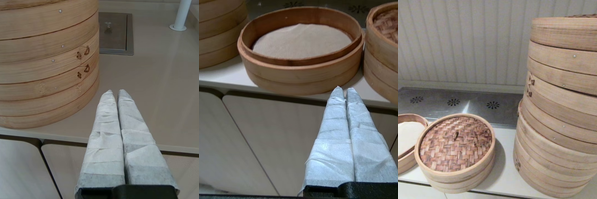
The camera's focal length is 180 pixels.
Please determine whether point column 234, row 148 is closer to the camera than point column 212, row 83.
no
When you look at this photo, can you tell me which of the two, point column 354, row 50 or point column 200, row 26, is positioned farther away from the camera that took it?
point column 200, row 26
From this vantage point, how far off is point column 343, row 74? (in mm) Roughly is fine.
325
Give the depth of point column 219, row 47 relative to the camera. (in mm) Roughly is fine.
431
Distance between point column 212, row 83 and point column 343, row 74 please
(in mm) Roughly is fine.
270
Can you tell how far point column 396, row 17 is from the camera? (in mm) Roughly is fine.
319
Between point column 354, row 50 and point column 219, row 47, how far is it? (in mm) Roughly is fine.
296
